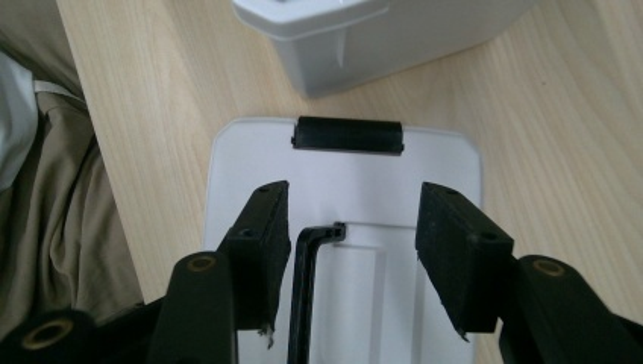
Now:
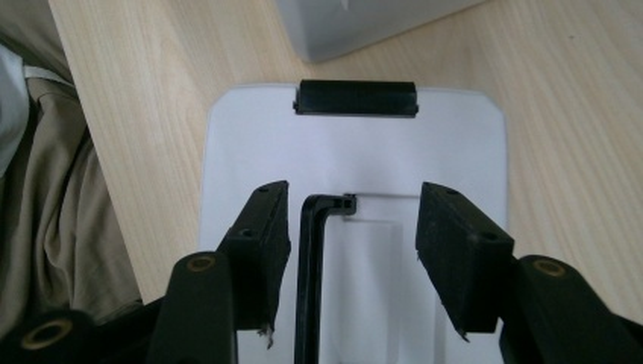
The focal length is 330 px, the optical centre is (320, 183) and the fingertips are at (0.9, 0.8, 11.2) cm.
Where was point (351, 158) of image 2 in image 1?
[342, 191]
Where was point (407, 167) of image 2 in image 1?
[393, 199]
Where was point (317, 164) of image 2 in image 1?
[311, 196]
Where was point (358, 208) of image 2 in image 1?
[347, 235]
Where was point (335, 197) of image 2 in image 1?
[327, 228]
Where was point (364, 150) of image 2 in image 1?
[354, 184]
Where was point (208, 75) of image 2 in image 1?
[213, 104]
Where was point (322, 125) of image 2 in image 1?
[317, 159]
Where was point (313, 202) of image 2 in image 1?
[307, 234]
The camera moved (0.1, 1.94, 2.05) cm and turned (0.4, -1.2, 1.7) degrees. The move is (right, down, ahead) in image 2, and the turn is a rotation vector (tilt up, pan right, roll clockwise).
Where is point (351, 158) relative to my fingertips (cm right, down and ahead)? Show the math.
Match in image 1: (342, 191)
Lens distortion: small
Corrected for the turn = (342, 191) rotated by (-0.4, 1.2, -1.7) degrees = (349, 193)
Shift in y = 193 - 158 = 35 px
Pixels from centre = 193 - 183 = 10 px
Depth = (focal length * move down - pixels from centre * move ahead) / shift = (330 * 1.94 - 10 * 2.05) / 35 = (640.2 - 20.5) / 35 = 619.7 / 35 = 17.7 cm
Right of the camera = (x - centre x) * depth / focal length = (351 - 320) * 17.7 / 330 = 1.7 cm
Down from the camera = (y - centre y) * depth / focal length = (158 - 183) * 17.7 / 330 = -1.3 cm
Offset = (right, down, depth) - fingertips = (1.7, -1.3, 17.7) - (0.9, 0.8, 11.2) = (0.8, -2.1, 6.5) cm
Between the fingers? no
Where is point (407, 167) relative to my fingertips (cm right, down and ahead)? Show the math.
Match in image 1: (393, 199)
Lens distortion: small
Corrected for the turn = (393, 199) rotated by (-0.4, 1.2, -1.7) degrees = (401, 199)
Shift in y = 199 - 167 = 32 px
Pixels from centre = 199 - 183 = 16 px
Depth = (focal length * move down - pixels from centre * move ahead) / shift = (330 * 1.94 - 16 * 2.05) / 32 = (640.2 - 32.8) / 32 = 607.4 / 32 = 19.0 cm
Right of the camera = (x - centre x) * depth / focal length = (407 - 320) * 19.0 / 330 = 5.0 cm
Down from the camera = (y - centre y) * depth / focal length = (167 - 183) * 19.0 / 330 = -0.9 cm
Offset = (right, down, depth) - fingertips = (5.0, -0.9, 19.0) - (0.9, 0.8, 11.2) = (4.1, -1.7, 7.8) cm
Between the fingers? no
